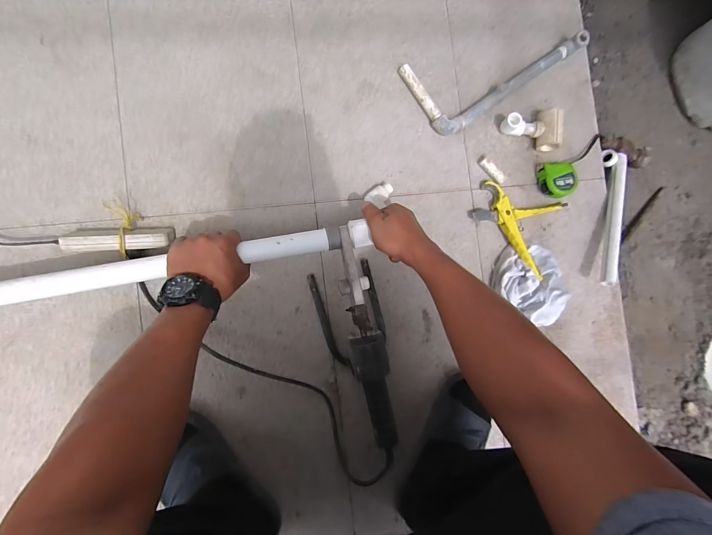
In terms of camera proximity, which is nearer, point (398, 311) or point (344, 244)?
point (344, 244)

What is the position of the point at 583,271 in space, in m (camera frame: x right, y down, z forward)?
(0.472, 0.009, 0.696)

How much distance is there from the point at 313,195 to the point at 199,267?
0.812ft

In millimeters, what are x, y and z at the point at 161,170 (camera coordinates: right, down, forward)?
(-328, -163, 567)

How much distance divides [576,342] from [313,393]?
0.544 m

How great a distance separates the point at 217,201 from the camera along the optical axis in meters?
0.576

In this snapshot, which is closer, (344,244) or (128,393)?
(128,393)

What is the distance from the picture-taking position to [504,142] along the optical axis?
0.679 m

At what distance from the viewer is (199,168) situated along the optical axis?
1.888ft

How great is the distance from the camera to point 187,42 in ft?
1.919

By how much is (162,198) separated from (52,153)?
18.2 centimetres

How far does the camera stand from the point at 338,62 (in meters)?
0.628

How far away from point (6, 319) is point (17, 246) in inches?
4.52

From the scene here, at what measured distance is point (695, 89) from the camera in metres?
0.791

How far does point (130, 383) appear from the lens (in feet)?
0.955

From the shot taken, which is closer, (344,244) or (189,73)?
(344,244)

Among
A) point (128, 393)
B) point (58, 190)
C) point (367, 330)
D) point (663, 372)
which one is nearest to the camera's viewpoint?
point (128, 393)

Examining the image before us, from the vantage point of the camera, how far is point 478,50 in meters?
0.684

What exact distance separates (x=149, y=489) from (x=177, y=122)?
544 mm

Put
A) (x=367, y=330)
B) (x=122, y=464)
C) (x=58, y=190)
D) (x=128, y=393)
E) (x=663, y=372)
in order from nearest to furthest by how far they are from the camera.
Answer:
(x=122, y=464) → (x=128, y=393) → (x=367, y=330) → (x=58, y=190) → (x=663, y=372)

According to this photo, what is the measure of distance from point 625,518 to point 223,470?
1.721 ft

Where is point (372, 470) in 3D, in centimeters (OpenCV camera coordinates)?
(2.8, 35.0, 57.9)

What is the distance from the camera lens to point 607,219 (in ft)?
2.304
